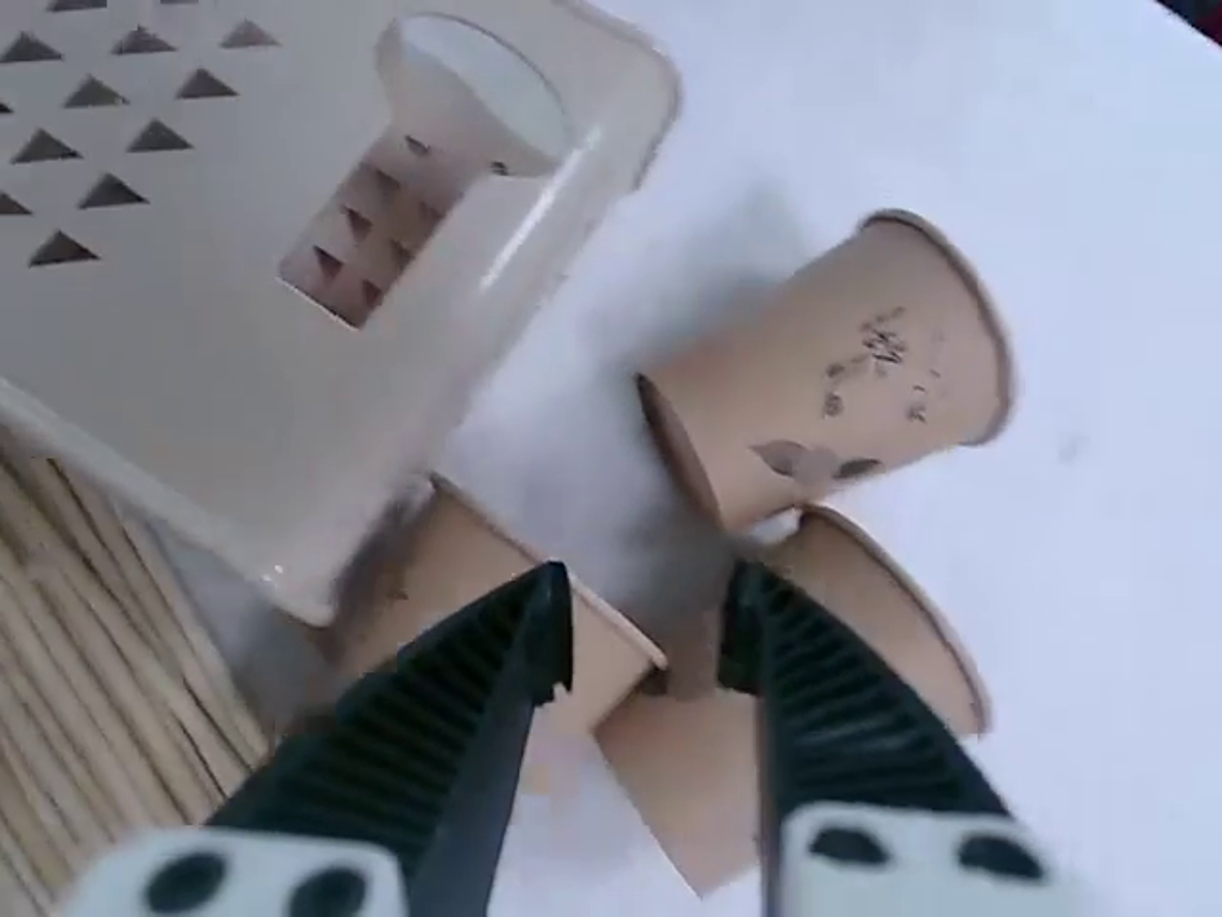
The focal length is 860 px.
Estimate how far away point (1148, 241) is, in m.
0.319
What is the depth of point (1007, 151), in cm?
31.2
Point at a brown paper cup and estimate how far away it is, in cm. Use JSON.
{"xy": [871, 367], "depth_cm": 22.3}
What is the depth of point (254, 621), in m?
0.241
